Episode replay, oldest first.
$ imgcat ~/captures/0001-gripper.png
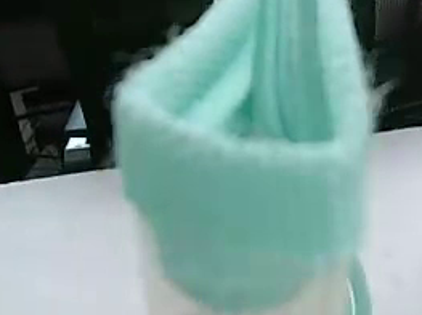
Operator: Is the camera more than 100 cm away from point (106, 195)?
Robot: No.
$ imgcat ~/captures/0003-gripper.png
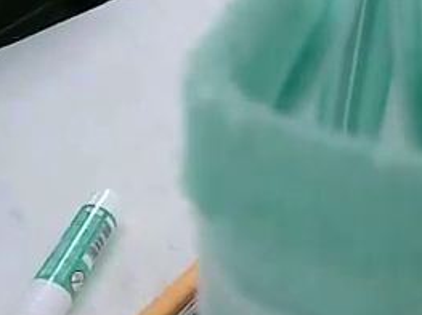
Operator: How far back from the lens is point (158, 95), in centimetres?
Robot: 44.8
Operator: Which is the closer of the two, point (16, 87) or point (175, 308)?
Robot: point (175, 308)
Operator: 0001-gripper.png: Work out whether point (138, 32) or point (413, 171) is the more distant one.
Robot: point (138, 32)
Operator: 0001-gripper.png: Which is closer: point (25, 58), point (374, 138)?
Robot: point (374, 138)
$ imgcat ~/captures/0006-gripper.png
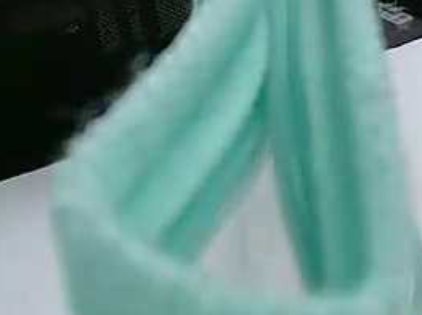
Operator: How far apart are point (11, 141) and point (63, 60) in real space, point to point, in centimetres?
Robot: 10.2
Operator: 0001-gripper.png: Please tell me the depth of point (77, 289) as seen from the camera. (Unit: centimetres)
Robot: 42.6
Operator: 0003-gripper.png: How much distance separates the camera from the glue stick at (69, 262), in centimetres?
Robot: 32.8
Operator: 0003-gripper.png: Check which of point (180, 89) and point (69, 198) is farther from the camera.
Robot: point (180, 89)
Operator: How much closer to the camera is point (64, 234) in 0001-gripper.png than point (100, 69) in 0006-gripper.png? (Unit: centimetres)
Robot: 18.4
